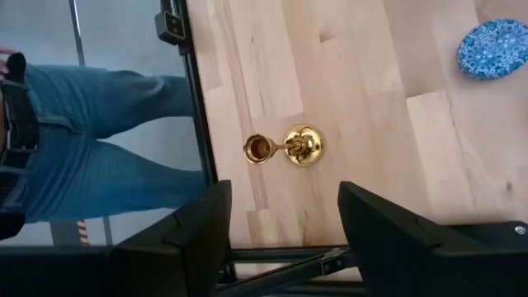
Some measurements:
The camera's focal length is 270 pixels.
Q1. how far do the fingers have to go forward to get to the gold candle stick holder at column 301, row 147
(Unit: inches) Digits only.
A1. 11.7

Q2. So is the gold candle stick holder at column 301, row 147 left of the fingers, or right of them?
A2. right

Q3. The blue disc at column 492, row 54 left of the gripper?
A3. No.

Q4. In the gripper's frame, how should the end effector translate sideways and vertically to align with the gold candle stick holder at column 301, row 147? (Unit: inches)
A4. right by 1.9; down by 3.6

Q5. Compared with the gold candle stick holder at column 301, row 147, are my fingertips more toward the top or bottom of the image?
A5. Bottom.

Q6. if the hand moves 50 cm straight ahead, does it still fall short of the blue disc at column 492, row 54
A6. No.

